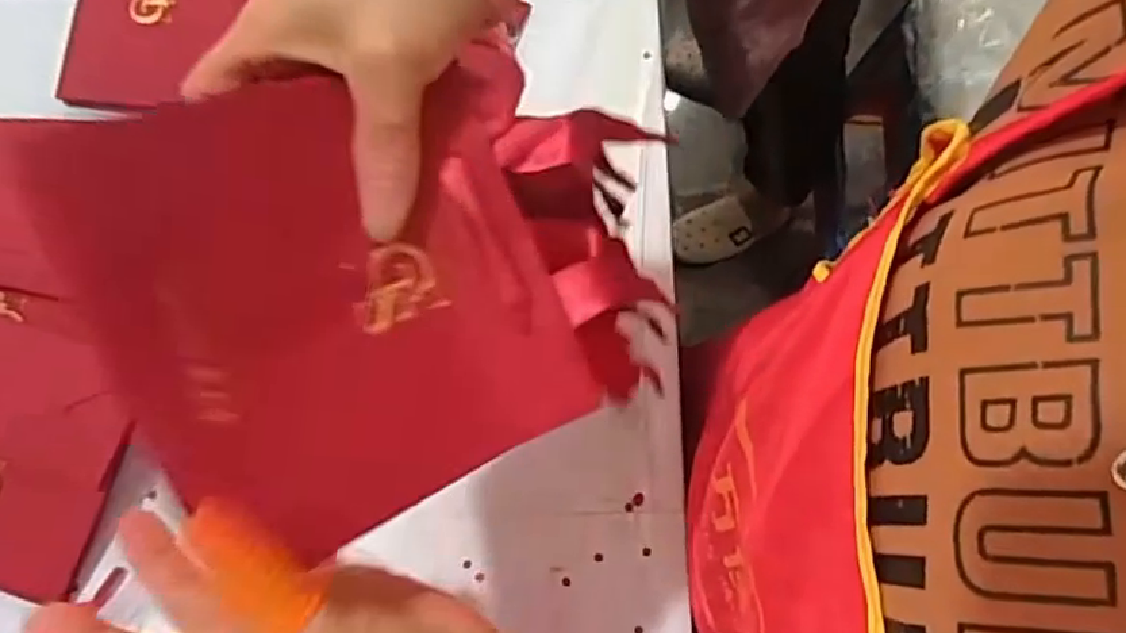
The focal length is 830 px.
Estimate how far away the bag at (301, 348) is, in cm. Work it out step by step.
Edges: (70, 298), (662, 298)
True span ≈ 19.4 cm
Span in the image = 662 - 70 = 592 px
Distance from the camera = focal length · true span / span in the image = 830 · 19.4 / 592 = 27.2 cm
